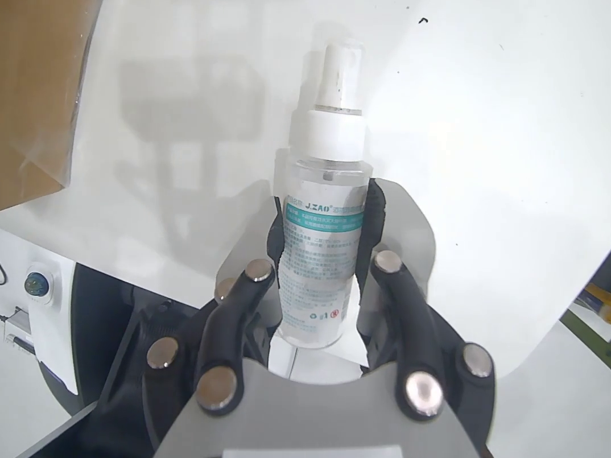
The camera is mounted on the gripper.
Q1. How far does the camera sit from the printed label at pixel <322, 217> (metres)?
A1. 0.110

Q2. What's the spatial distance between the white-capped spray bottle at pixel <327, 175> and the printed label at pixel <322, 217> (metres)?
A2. 0.017

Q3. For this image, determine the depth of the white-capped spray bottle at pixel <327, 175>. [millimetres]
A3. 106

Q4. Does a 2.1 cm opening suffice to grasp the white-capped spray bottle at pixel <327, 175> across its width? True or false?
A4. false

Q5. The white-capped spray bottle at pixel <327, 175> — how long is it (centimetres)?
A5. 13.2

